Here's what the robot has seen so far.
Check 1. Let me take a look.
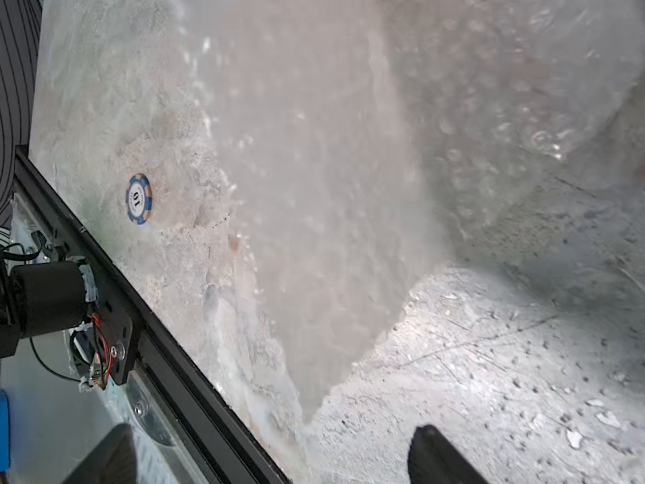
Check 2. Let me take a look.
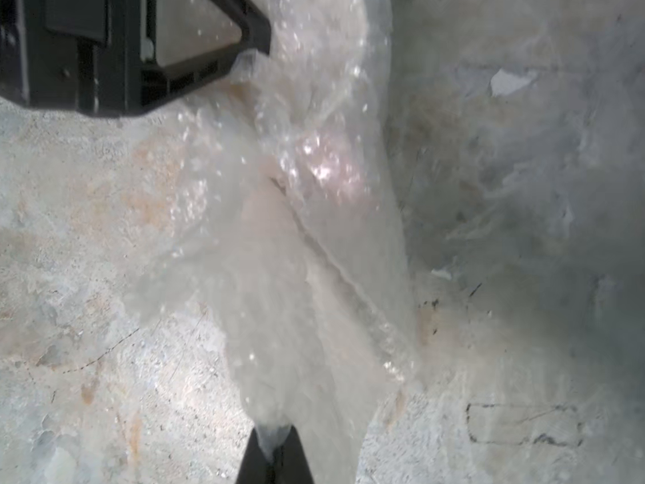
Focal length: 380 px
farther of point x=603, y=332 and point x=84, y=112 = Point x=603, y=332.
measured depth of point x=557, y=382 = 0.232 m.
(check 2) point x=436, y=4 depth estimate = 0.253 m.
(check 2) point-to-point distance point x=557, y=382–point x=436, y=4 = 0.219 m.
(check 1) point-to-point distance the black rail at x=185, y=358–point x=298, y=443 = 0.107 m.
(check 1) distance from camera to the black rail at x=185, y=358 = 0.276 m.
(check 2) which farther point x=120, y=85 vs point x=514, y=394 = Point x=514, y=394.
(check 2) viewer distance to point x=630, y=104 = 0.242 m.
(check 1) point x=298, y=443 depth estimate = 0.220 m.
